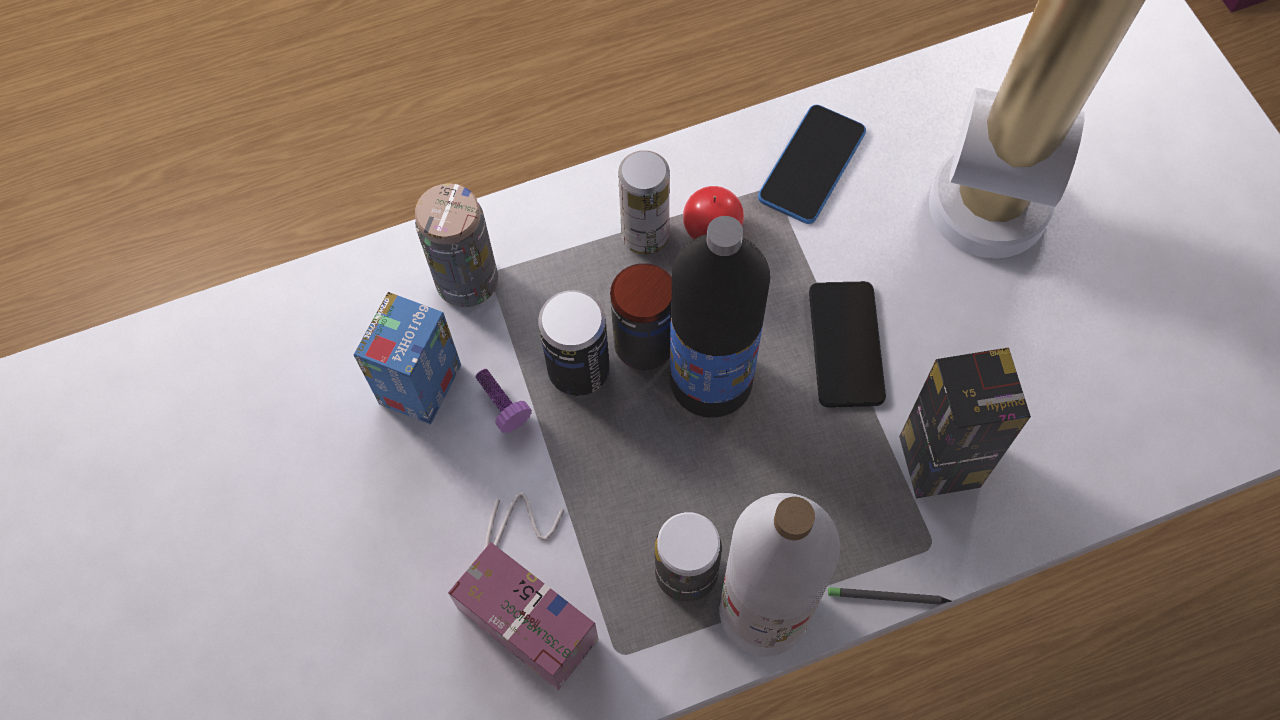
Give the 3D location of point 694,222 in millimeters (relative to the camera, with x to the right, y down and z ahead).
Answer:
(59, -148, 1385)

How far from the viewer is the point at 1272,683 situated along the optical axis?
1965mm

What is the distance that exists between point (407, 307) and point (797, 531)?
1.591ft

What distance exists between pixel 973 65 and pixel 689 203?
40.7 cm

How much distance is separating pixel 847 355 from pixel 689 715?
819mm

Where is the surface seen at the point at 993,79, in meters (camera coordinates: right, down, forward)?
(0.416, -0.330, 1.515)

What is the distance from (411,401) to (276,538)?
0.19 meters

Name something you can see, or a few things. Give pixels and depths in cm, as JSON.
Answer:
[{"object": "bolt", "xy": [504, 404], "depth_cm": 132.5}]

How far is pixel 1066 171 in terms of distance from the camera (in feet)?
4.21

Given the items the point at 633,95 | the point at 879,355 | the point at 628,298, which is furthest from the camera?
the point at 633,95

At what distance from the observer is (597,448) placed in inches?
52.43

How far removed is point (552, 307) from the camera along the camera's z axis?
1.26 meters

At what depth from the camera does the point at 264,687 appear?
1.24 meters

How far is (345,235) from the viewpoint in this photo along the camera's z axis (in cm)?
230.9

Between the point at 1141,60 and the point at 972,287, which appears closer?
the point at 972,287

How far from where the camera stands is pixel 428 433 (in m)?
1.34

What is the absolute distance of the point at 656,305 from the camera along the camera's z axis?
126.2cm

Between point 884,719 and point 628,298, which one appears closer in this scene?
point 628,298
